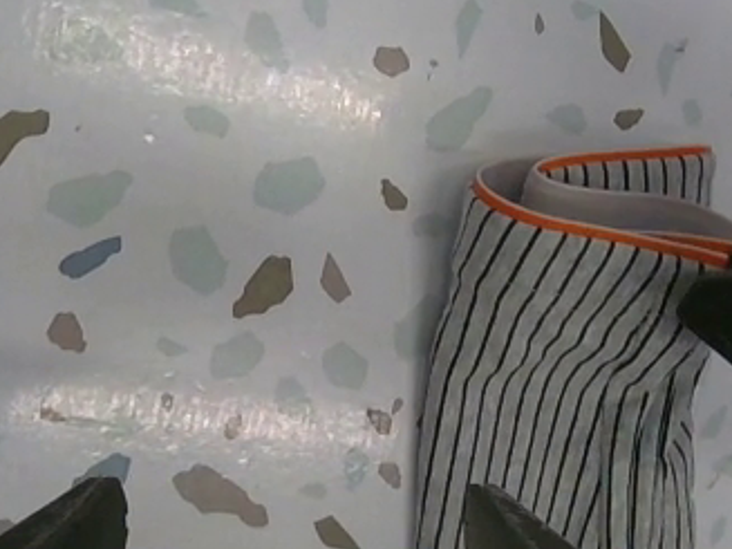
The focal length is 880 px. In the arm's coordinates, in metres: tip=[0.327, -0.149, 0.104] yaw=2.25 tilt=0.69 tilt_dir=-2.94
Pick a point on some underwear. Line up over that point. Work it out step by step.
Underwear: pixel (562, 429)
Where the gripper would land: (184, 371)
Error right in the image ≈ 0.108 m
Error up in the image ≈ -0.023 m
Image right, in the arm's axes = (cos(yaw), sin(yaw)) = (cos(2.25), sin(2.25)) = (-0.628, 0.778)
Image up, in the arm's axes = (-sin(yaw), cos(yaw)) = (-0.778, -0.628)
Move = error right × image right + error up × image up = 0.108 × (-0.628, 0.778) + (-0.023) × (-0.778, -0.628) = (-0.050, 0.098) m
Goal = tip + move = (0.327, -0.149) + (-0.050, 0.098) = (0.277, -0.051) m
Distance to move = √((-0.050)² + 0.098²) = 0.110 m
Lined up before moving (within 0.02 m)? 0.110 ≥ 0.02, so no
